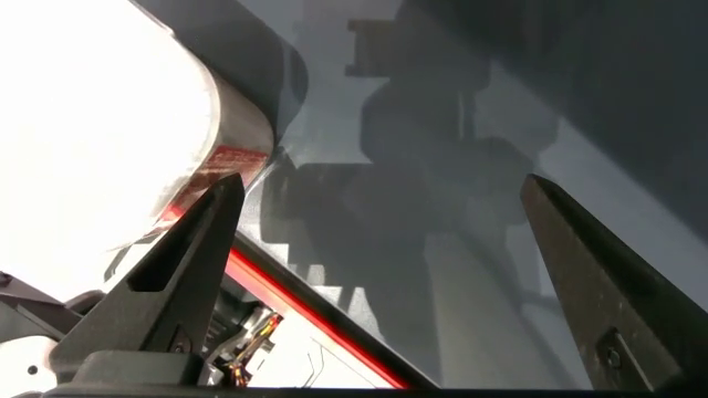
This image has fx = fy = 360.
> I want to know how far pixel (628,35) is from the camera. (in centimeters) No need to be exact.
It's 16 centimeters away.
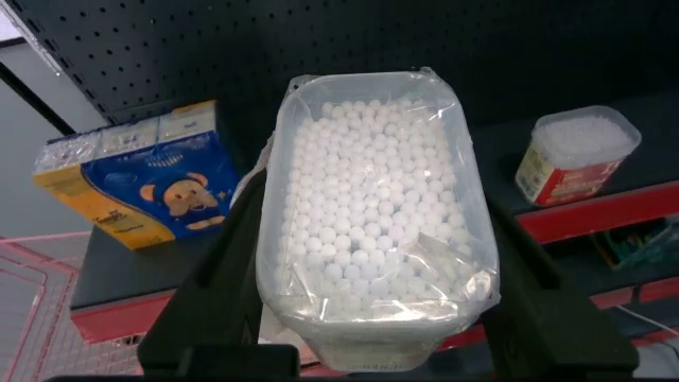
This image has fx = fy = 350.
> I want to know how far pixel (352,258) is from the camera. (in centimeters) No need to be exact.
It's 10 centimeters away.
